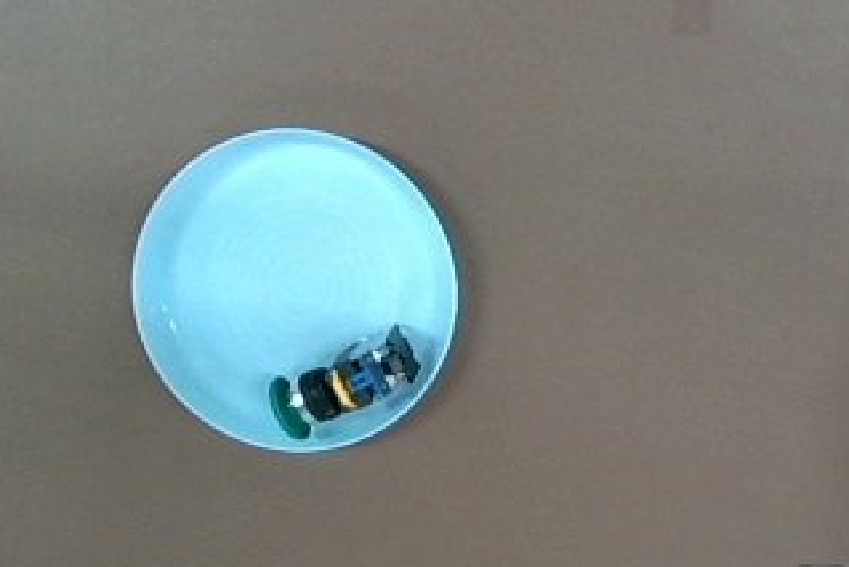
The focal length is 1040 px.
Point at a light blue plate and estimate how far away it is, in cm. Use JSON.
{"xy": [286, 246], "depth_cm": 58.9}
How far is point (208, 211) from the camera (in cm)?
58.7
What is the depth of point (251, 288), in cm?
59.2
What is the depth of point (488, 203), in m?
0.586
